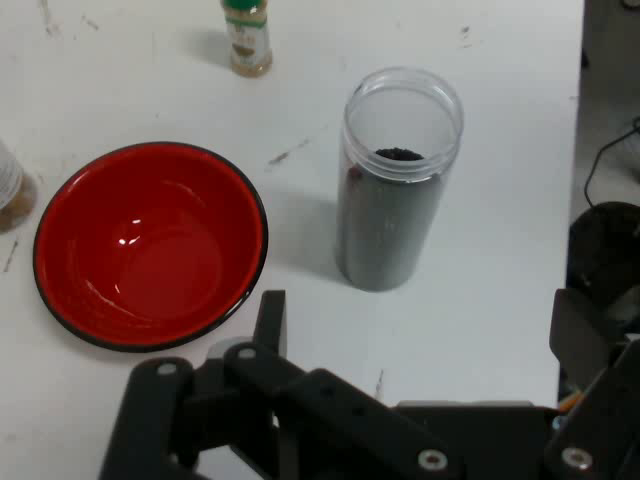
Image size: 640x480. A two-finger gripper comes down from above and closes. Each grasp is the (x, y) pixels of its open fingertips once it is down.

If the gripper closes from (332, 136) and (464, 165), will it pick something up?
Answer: Yes

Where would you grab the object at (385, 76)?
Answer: [[323, 138], [473, 163]]

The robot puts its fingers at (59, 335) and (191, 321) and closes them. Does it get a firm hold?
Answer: No

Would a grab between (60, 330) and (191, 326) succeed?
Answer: No

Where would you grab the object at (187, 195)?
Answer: [[158, 264], [275, 231]]

